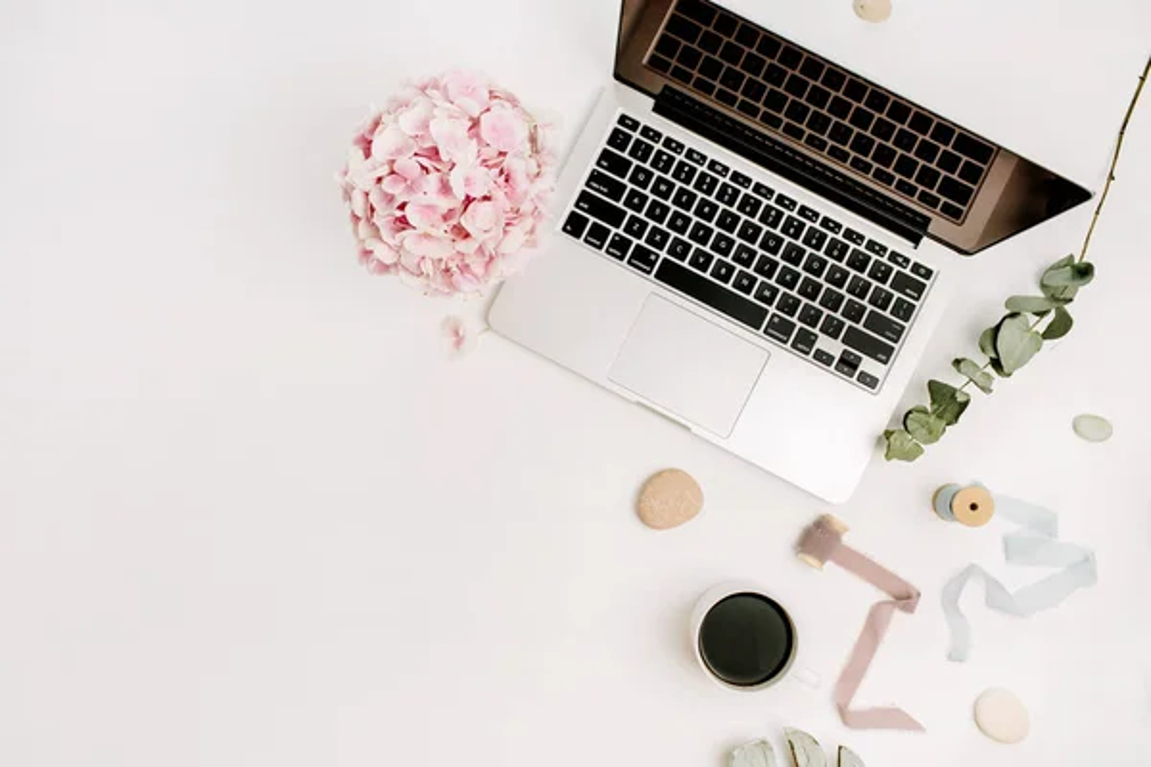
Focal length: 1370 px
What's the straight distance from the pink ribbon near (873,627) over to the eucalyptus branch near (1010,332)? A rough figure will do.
Roughly 25cm
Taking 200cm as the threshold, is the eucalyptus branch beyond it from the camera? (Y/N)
N
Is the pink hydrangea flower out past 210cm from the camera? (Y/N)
N
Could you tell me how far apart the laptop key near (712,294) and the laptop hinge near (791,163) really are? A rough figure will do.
Roughly 12cm
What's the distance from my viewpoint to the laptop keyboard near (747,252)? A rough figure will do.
Roughly 108cm
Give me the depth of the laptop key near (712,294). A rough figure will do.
Roughly 108cm
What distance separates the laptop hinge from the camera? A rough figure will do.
Roughly 107cm
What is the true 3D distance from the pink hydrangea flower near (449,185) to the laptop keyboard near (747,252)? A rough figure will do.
Roughly 26cm
